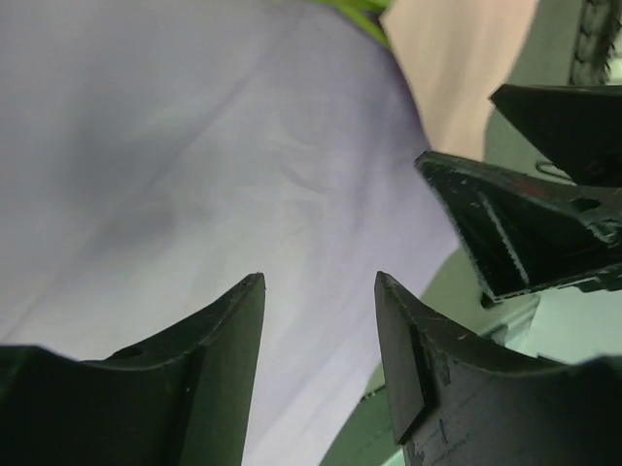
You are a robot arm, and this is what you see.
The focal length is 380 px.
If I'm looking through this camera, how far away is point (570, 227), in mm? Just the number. 150
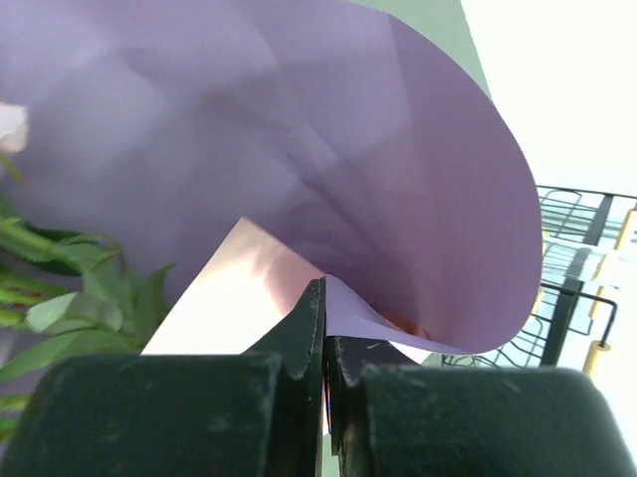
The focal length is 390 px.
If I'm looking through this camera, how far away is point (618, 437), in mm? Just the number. 30
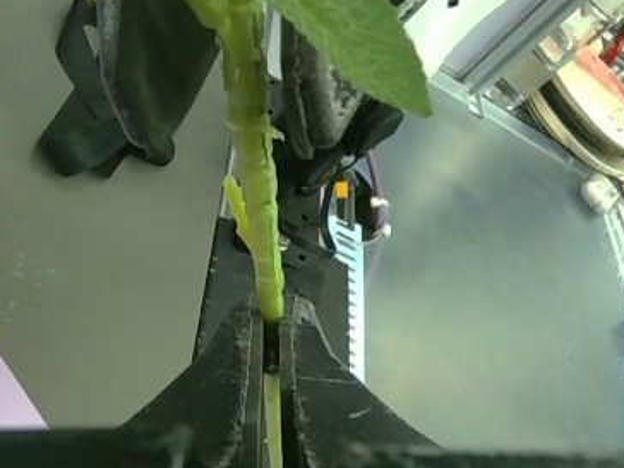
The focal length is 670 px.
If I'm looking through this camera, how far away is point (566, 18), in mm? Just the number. 791
